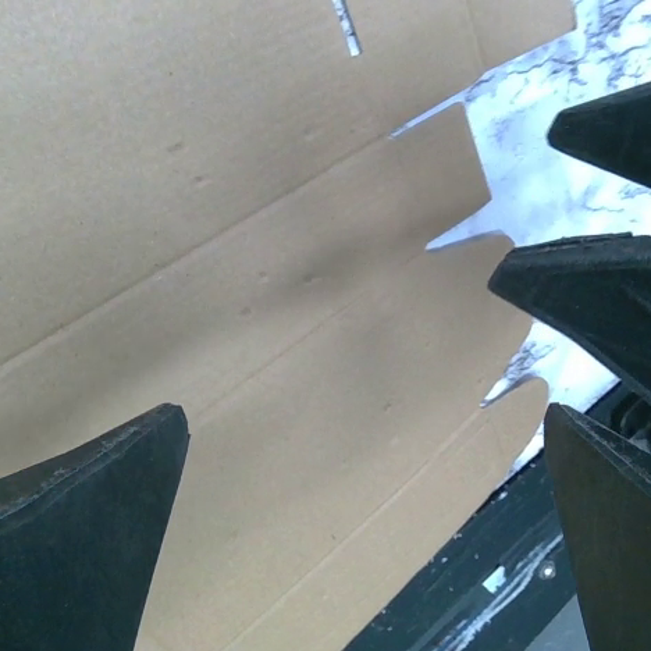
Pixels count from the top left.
the cardboard at (123, 216) left/right of gripper: left
the cardboard at (123, 216) along-axis offset from the gripper tips: 2.5 inches
